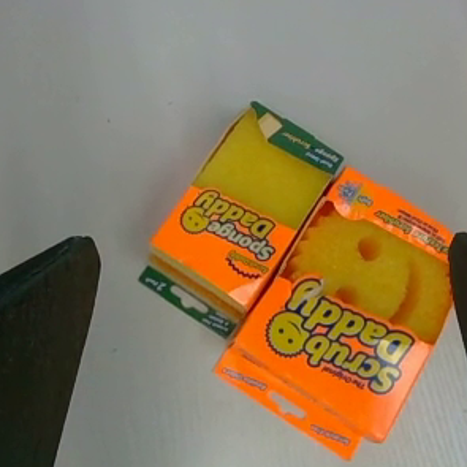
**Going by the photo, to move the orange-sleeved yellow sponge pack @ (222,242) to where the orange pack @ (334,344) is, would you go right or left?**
right

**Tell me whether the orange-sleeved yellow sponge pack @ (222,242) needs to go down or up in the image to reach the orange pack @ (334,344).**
down

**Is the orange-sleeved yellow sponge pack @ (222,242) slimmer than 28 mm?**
No.

